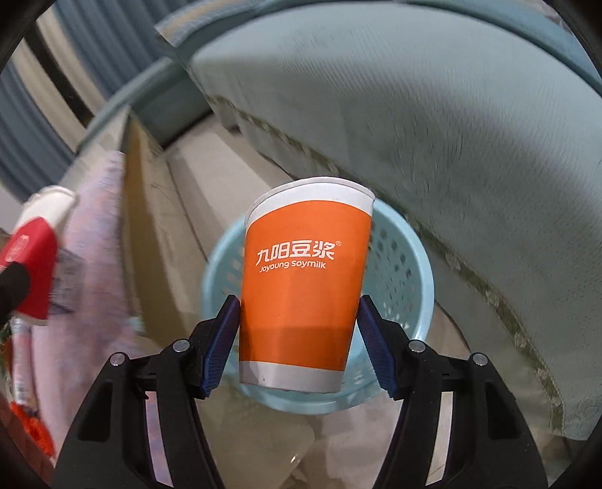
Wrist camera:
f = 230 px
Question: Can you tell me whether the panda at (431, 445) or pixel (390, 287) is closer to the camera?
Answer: I can't find the panda in this picture.

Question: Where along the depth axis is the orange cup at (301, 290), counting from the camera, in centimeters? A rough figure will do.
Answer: 11 cm.

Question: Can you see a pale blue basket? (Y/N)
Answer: Y.

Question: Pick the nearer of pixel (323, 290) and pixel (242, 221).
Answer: Pixel (323, 290).

